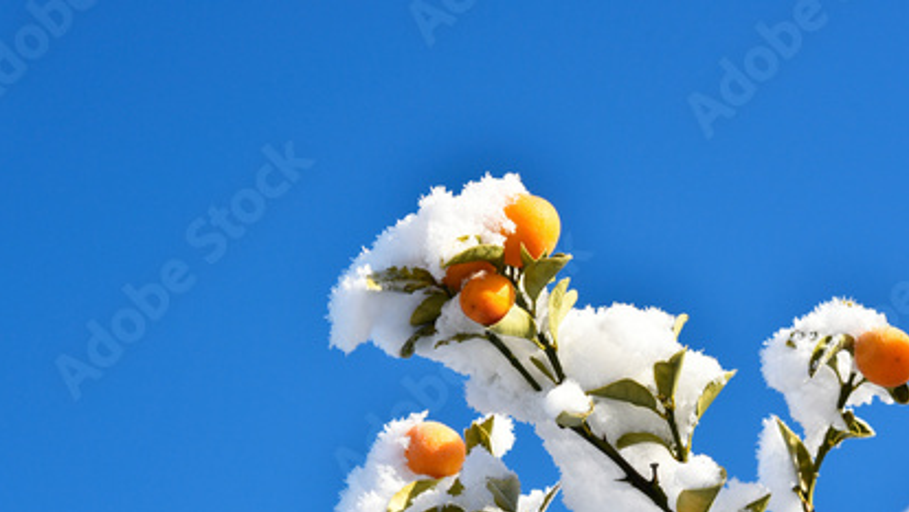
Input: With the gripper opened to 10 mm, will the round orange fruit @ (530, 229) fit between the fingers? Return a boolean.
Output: False
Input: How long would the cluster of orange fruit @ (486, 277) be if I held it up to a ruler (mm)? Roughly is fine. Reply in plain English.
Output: Around 56 mm, longest side.
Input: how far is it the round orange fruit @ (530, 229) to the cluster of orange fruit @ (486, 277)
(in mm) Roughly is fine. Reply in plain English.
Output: They're about 31 mm apart.
